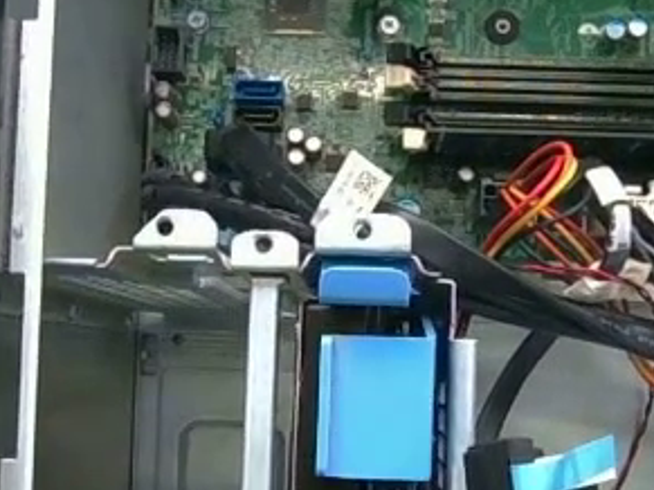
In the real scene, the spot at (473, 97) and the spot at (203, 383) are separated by 13.5 centimetres, point to point.
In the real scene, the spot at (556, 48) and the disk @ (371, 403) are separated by 19.2 centimetres, point to point.
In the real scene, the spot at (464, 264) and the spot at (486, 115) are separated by 8.2 centimetres, point to point.
